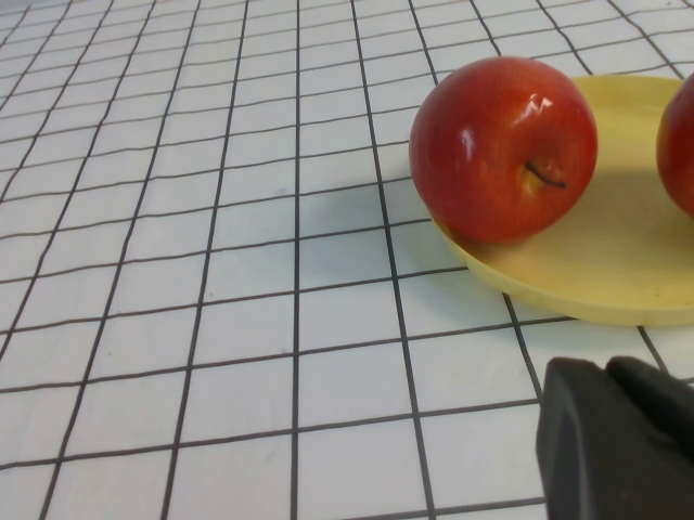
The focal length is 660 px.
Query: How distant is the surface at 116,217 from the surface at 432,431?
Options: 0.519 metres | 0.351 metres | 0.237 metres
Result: 0.237 metres
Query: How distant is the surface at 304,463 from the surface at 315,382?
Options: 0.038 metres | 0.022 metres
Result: 0.038 metres
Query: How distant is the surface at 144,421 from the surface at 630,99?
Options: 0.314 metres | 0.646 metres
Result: 0.314 metres
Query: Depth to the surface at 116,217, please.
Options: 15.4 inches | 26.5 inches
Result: 15.4 inches
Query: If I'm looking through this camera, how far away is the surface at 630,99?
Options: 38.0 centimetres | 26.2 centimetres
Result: 38.0 centimetres
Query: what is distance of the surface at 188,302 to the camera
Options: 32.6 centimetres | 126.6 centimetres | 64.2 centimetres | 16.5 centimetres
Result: 32.6 centimetres
